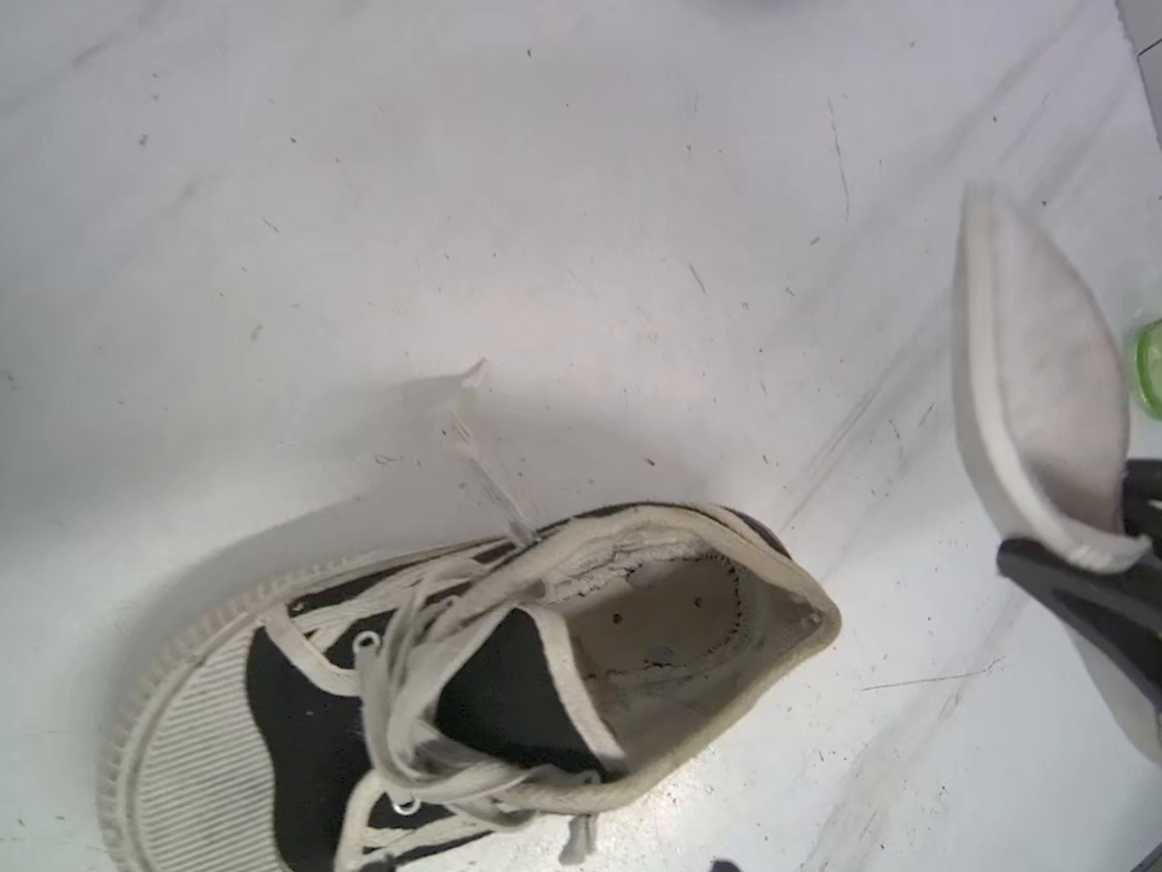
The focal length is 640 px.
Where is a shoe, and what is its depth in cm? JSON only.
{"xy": [399, 705], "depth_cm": 16.6}
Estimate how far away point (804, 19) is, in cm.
32.4
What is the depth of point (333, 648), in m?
0.194
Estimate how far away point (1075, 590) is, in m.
0.160
